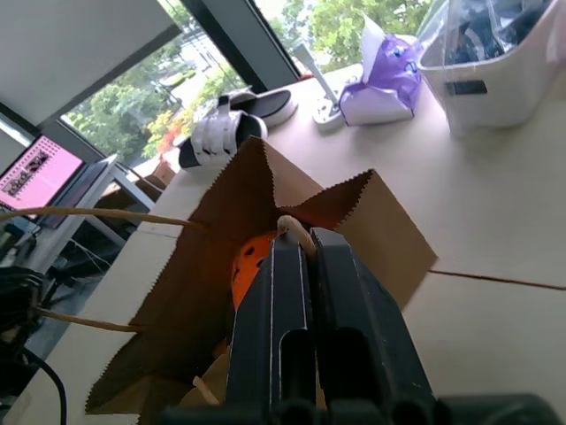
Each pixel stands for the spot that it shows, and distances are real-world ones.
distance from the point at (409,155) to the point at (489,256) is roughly 0.164 m
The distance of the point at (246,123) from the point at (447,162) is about 0.369 m.
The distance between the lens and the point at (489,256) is 0.278 m.
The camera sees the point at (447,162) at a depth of 0.363 m.
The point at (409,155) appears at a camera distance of 0.405 m.
